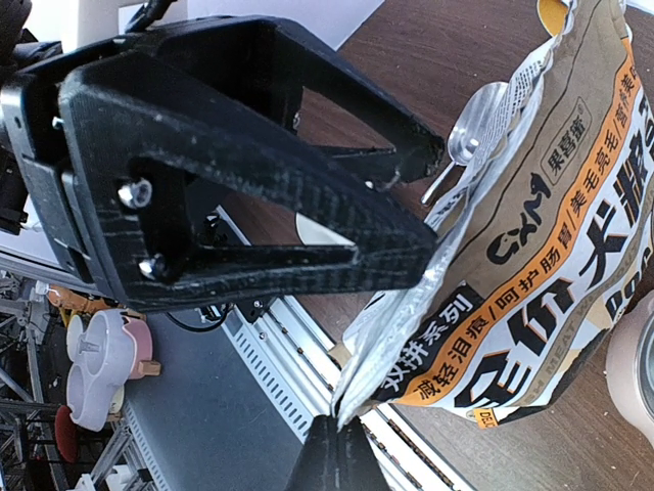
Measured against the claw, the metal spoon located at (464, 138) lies right.
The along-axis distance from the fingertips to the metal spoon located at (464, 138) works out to 35.7 cm.
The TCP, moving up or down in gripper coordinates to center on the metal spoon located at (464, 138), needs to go 4.6 cm up.
